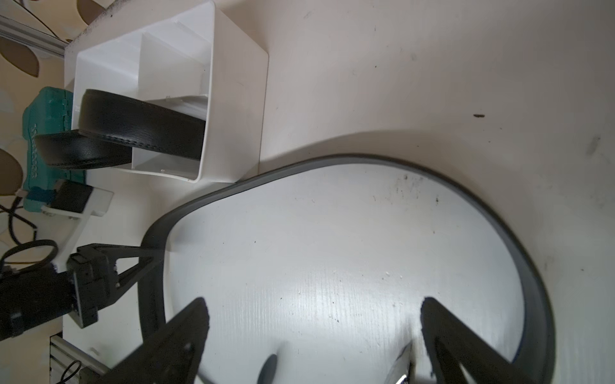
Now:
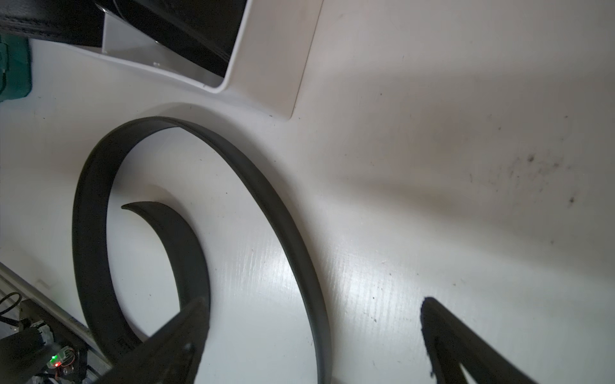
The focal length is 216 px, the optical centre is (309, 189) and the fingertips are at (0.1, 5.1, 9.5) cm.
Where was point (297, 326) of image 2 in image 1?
[286, 340]
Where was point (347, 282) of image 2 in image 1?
[313, 294]
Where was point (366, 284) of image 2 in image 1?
[326, 293]
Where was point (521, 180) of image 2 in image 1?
[404, 193]
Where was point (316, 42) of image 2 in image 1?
[265, 127]
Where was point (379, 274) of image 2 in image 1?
[333, 282]
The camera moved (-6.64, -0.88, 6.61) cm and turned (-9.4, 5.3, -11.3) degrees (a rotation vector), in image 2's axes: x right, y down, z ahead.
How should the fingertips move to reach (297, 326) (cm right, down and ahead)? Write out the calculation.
Match in image 1: (286, 340)
Lens distortion: small
Corrected for the turn = (286, 340) rotated by (9.4, -5.3, 11.3) degrees = (245, 286)
Parallax in x = 245 − 297 = -52 px
Pixels from centre = 245 − 309 = -64 px
Depth = (focal length × move right − pixels from centre × move ahead) ÷ parallax = (216 × (-6.64) − (-64) × 6.61) ÷ (-52) = (-1434.24 − (-423.04)) ÷ (-52) = -1011.2 ÷ (-52) = 19.4 cm
Right of the camera ≈ -1.1 cm
Down from the camera ≈ 11.5 cm
Offset = (right, down, depth) − fingertips = (-1.1, 11.5, 19.4) − (0.1, 5.1, 9.5) = (-1.2, 6.4, 9.9) cm
Would closing now pinch that exact spot? no
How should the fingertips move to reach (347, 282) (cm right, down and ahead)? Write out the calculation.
Match in image 1: (313, 294)
Lens distortion: small
Corrected for the turn = (313, 294) rotated by (9.4, -5.3, 11.3) degrees = (277, 251)
Parallax in x = 277 − 347 = -70 px
Pixels from centre = 277 − 309 = -32 px
Depth = (focal length × move right − pixels from centre × move ahead) ÷ parallax = (216 × (-6.64) − (-32) × 6.61) ÷ (-70) = (-1434.24 − (-211.52)) ÷ (-70) = -1222.72 ÷ (-70) = 17.5 cm
Right of the camera ≈ 3.0 cm
Down from the camera ≈ 7.0 cm
Offset = (right, down, depth) − fingertips = (3.0, 7.0, 17.5) − (0.1, 5.1, 9.5) = (2.9, 1.9, 8.0) cm
Would closing now pinch that exact spot? no
